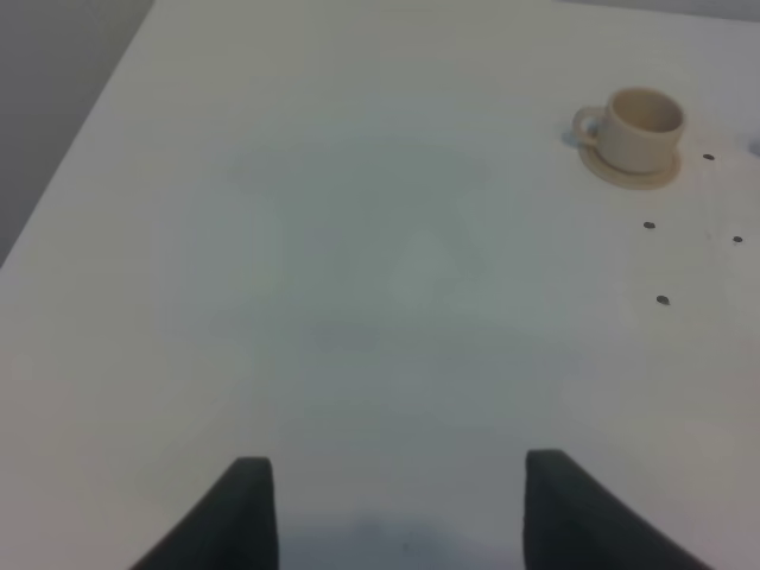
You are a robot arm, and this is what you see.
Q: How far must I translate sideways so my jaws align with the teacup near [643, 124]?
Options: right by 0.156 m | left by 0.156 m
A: right by 0.156 m
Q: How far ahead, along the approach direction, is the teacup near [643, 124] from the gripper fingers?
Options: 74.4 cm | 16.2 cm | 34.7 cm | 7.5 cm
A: 34.7 cm
